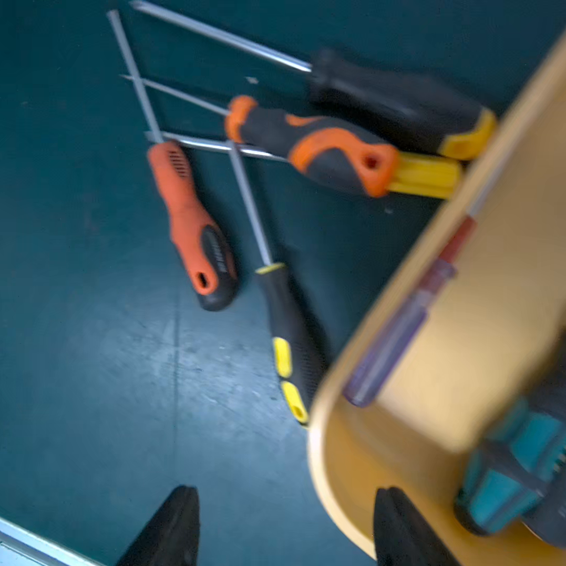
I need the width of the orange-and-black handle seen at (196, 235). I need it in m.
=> 0.023 m
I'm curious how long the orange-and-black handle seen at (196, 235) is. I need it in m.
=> 0.090 m
